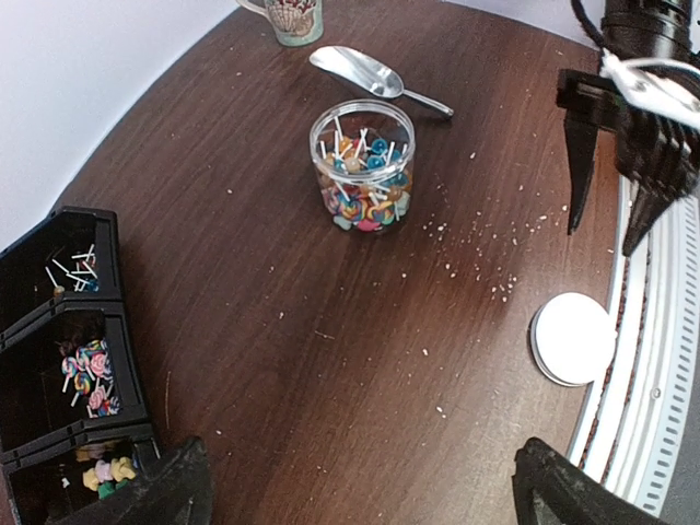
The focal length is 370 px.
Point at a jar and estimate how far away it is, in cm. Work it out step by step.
Pixel: (363, 139)
Endpoints: (362, 100), (362, 231)
Span in pixels = 231 - 100 = 131 px
Real span ≈ 11.9 cm
Distance = focal length * real span / span in pixels = 370 * 11.9 / 131 = 33.6 cm
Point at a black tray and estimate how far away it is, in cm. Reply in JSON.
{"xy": [83, 323], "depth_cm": 28.7}
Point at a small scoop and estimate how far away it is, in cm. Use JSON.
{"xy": [346, 62], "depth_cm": 37.9}
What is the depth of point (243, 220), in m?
0.370
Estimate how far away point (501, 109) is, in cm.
41.1
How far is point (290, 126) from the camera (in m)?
0.418
